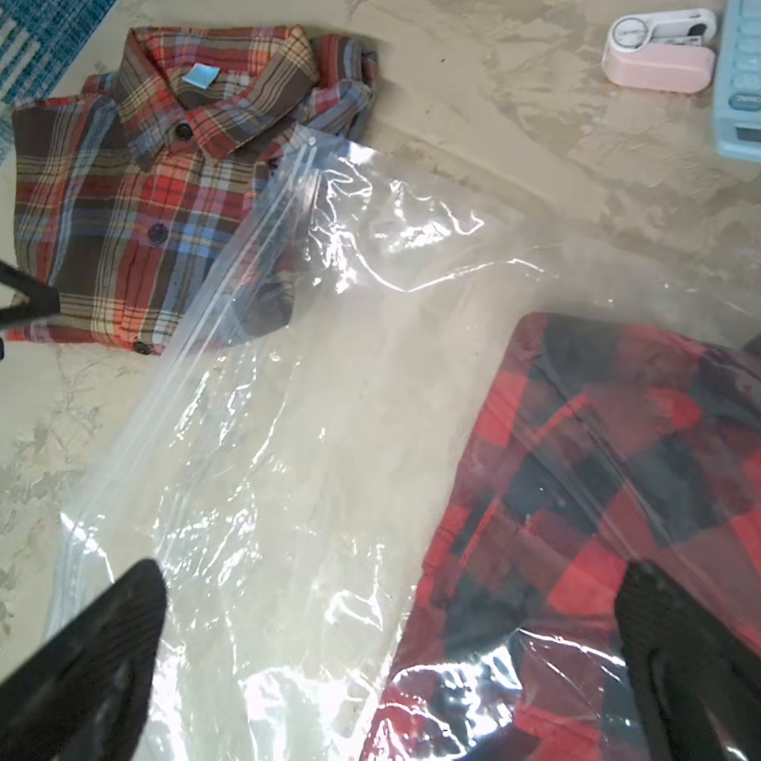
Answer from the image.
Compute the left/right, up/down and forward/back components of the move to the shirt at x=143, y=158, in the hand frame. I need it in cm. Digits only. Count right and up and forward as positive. (-19.2, 2.8, 31.7)
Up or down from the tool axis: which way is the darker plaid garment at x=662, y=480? down
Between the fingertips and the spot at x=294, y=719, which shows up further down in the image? the spot at x=294, y=719
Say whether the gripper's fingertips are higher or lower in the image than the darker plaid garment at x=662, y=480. lower
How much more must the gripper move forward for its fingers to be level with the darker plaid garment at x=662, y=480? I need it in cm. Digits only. 12.9
